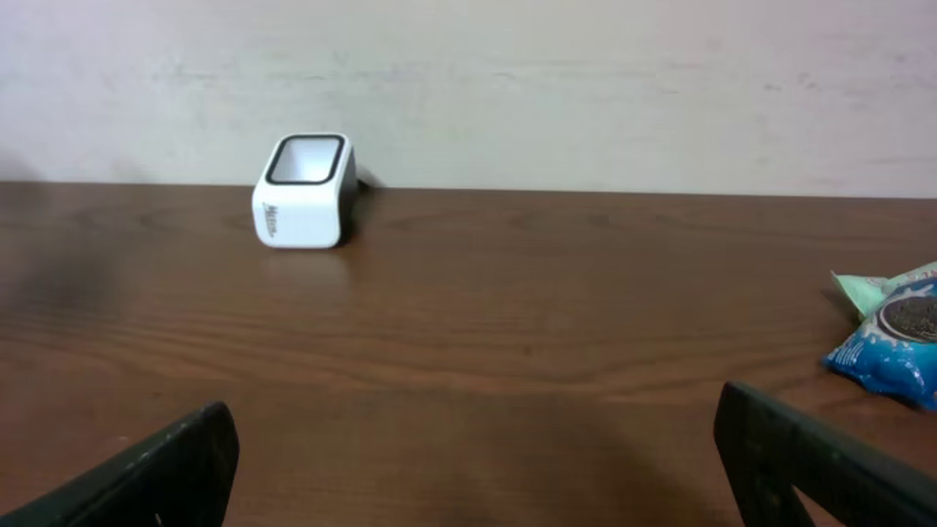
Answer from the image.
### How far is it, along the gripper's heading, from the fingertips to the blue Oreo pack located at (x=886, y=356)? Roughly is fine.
19 centimetres

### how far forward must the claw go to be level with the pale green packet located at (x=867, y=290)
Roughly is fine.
26 centimetres

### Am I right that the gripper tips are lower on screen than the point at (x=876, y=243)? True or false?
true

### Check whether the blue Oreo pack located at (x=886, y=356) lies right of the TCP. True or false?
true

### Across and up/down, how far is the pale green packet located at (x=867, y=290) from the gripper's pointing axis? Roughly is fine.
32 centimetres right, 10 centimetres down

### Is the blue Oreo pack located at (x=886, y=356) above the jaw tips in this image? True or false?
true

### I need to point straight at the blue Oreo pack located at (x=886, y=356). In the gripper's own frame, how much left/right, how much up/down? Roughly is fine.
28 centimetres right, 11 centimetres down

